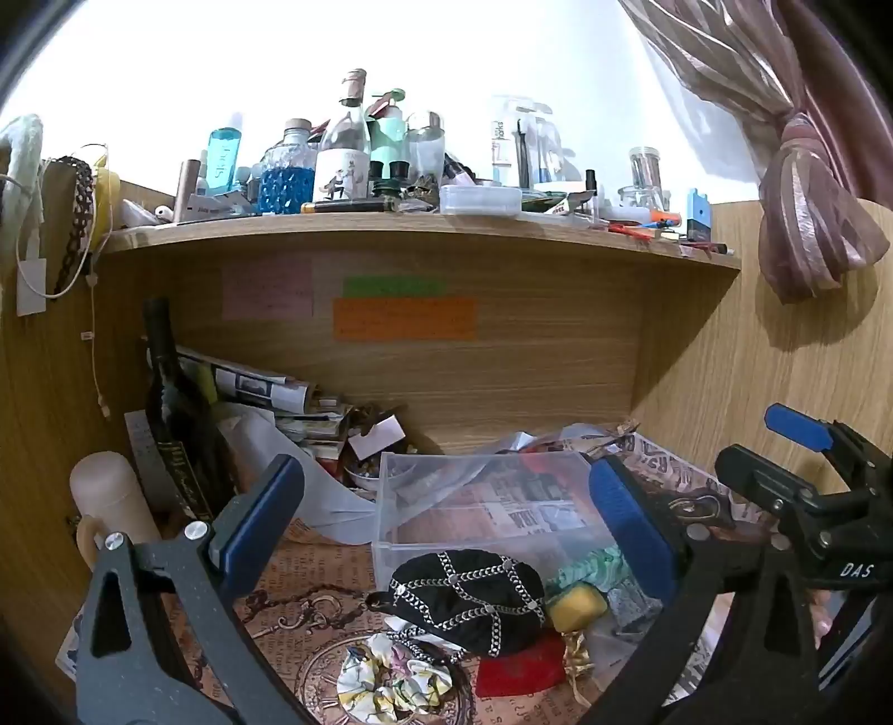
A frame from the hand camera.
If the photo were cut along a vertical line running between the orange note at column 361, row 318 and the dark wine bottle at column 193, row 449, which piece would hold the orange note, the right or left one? right
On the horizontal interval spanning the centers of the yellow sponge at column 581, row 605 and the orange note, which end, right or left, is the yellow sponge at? right
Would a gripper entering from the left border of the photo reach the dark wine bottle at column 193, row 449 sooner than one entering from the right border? yes
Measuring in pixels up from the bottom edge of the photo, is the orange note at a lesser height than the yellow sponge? no
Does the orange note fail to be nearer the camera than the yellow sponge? yes
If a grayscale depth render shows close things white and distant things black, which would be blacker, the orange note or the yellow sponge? the orange note
